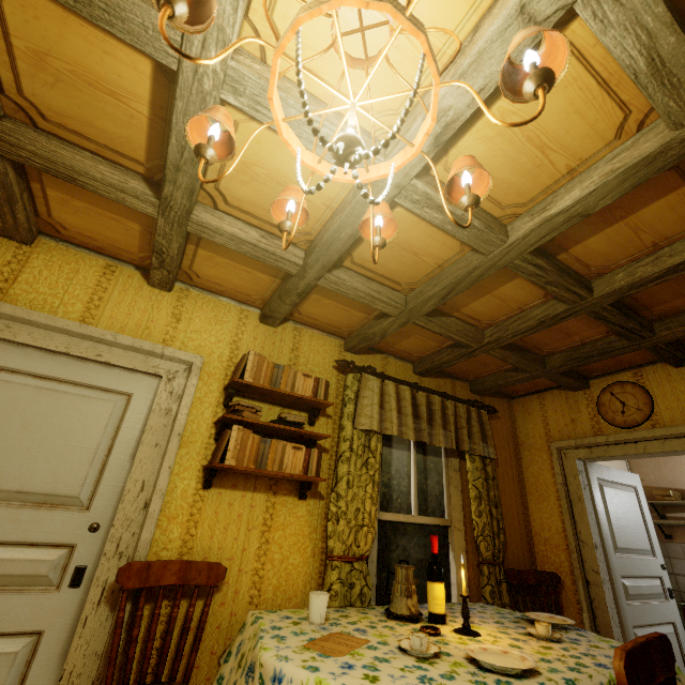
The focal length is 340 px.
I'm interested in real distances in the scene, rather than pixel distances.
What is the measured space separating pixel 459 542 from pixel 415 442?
0.94 metres

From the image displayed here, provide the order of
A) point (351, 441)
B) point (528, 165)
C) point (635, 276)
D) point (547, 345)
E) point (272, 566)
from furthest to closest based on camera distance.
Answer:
point (547, 345) → point (351, 441) → point (272, 566) → point (635, 276) → point (528, 165)

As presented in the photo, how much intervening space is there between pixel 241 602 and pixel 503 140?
2.89m

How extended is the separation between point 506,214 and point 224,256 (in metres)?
1.77

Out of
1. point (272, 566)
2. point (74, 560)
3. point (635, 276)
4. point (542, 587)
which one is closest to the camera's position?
point (74, 560)

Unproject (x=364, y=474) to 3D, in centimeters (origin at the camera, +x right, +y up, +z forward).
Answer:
(17, -104, 270)

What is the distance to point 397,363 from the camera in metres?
3.52

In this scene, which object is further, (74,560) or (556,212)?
(74,560)

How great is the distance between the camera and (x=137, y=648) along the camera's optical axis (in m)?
1.82

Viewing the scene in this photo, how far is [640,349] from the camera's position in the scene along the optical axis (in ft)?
9.07

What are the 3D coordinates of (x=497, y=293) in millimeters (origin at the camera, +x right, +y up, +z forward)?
(1116, 351, 2471)

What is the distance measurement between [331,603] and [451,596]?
132cm

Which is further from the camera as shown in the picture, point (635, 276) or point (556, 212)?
point (635, 276)

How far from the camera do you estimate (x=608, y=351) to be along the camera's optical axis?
9.32 feet

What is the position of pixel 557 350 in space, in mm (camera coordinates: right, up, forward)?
(1974, -74, 3150)

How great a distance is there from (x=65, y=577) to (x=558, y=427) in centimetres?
428

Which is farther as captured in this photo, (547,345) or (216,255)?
(547,345)

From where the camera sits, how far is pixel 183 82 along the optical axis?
1.28m

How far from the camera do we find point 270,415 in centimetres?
264

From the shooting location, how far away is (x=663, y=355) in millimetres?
2852

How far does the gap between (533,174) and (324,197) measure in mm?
1028

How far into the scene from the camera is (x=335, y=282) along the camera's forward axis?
232 centimetres

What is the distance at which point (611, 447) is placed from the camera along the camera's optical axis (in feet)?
10.7
